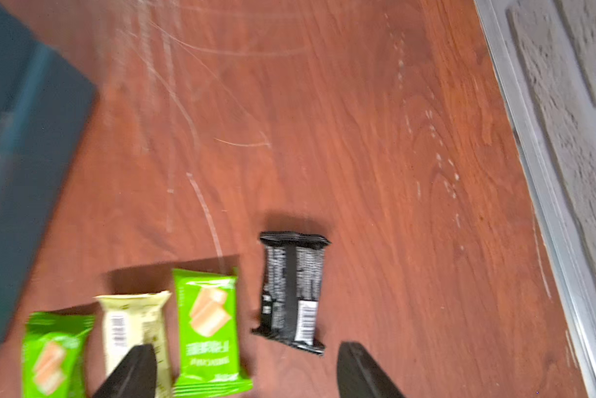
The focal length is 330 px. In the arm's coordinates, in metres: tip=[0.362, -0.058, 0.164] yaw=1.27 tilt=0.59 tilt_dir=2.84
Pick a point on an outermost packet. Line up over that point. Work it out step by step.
Outermost packet: pixel (294, 291)
Where the gripper would land: (254, 278)
Offset right in the picture ≈ 0.028 m
Offset up in the picture ≈ -0.005 m
Picture right, in the arm's axes = (cos(yaw), sin(yaw)) = (cos(1.27), sin(1.27)) = (0.296, 0.955)
Picture up, in the arm's axes = (-sin(yaw), cos(yaw)) = (-0.955, 0.296)
Move = offset right × picture right + offset up × picture up = 0.028 × (0.296, 0.955) + (-0.005) × (-0.955, 0.296) = (0.013, 0.025) m
New position = tip + move = (0.362, -0.058) + (0.013, 0.025) = (0.375, -0.033) m
Length of the move = √(0.013² + 0.025²) = 0.028 m
Lined up before the move (within 0.02 m)? 0.028 ≥ 0.02, so no
